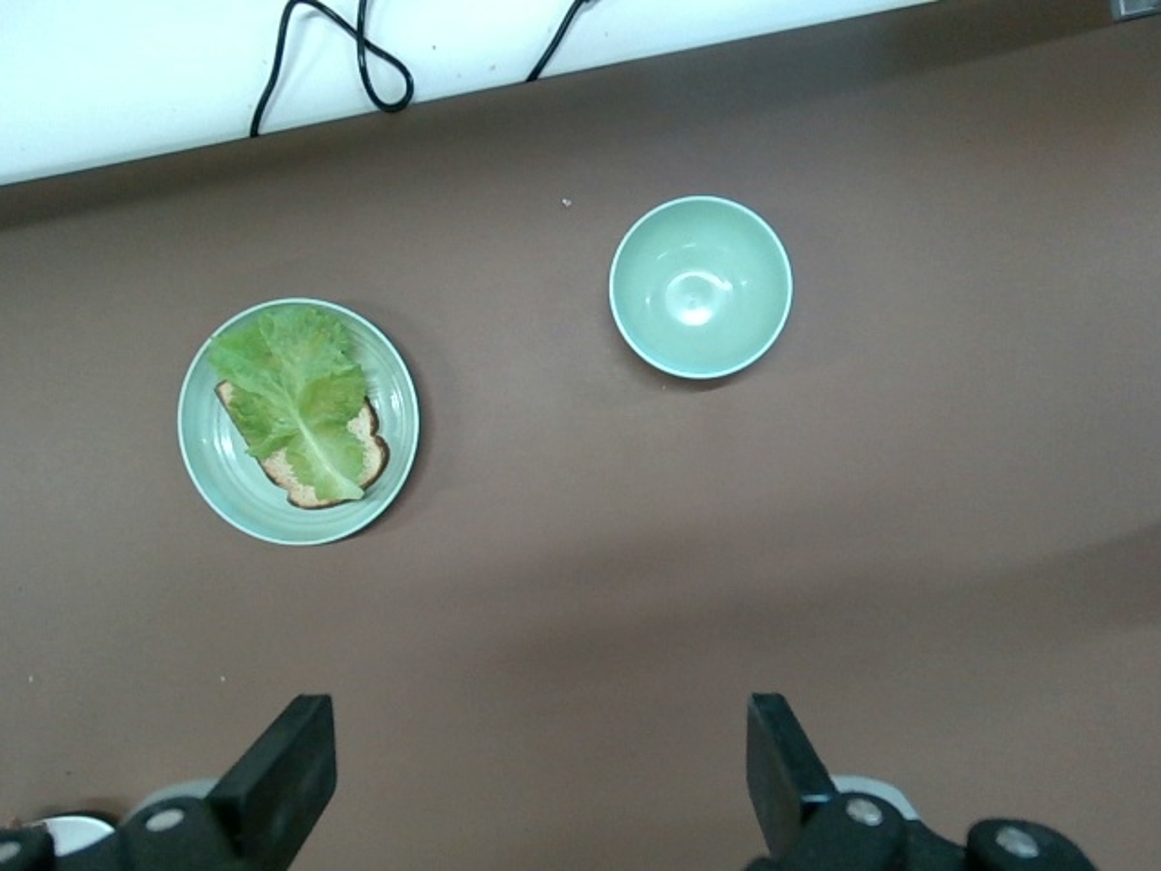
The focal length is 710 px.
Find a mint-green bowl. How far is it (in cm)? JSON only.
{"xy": [699, 276], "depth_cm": 55.9}
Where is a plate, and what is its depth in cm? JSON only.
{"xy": [231, 481], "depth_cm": 57.8}
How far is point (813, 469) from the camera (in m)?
0.569
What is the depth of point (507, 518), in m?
0.582
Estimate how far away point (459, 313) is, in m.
0.581
